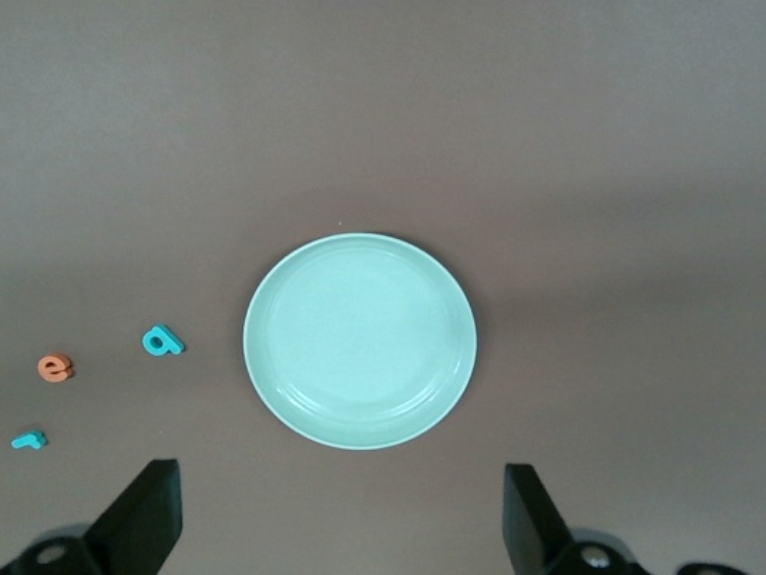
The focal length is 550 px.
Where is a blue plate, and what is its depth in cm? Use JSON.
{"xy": [359, 326], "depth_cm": 48.7}
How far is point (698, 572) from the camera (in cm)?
9.9
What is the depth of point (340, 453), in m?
0.524
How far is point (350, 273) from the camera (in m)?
0.474
